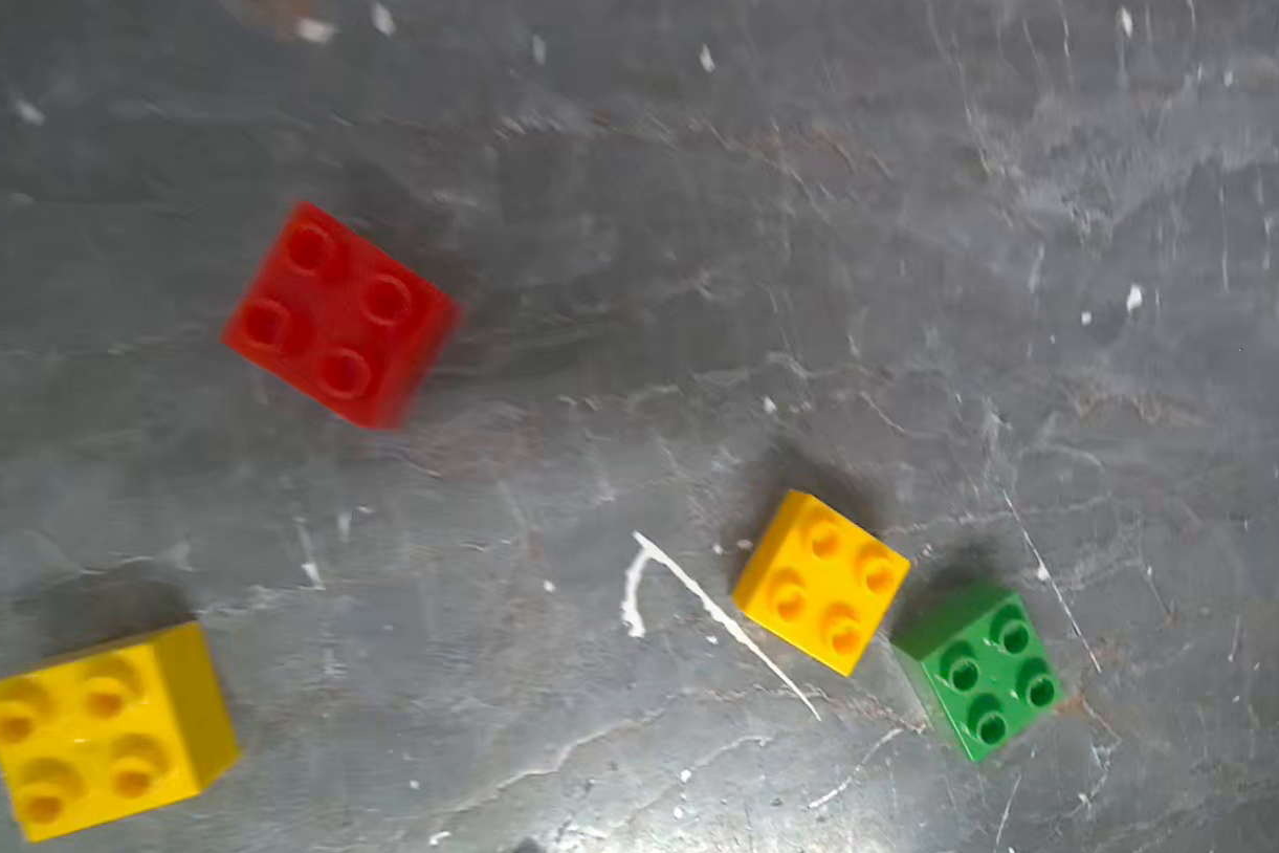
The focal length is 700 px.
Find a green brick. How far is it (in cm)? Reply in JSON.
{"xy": [978, 670], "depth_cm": 17.8}
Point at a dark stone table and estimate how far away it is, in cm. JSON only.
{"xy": [1264, 415], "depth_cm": 21.6}
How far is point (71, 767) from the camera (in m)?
0.141
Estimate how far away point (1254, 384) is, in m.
0.214
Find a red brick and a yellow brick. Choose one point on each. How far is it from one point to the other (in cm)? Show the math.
Red brick: at (337, 310), depth ~ 14.2 cm
Yellow brick: at (104, 729), depth ~ 14.2 cm
Gap in the image plane ~ 9.2 cm
Depth gap = 14.2 - 14.2 = 0.0 cm
Distance = sqrt(gap in the image plane**2 + depth gap**2) = sqrt(9.2**2 + 0.0**2) = 9.2 cm
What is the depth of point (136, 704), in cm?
14.2
